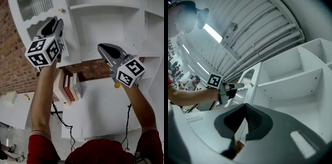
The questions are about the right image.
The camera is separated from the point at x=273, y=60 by 0.5 m.
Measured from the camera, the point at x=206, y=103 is 1.5 m away.
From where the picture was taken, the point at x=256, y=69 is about 0.5 m away.
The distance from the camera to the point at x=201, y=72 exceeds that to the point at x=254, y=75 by 3.0 m.
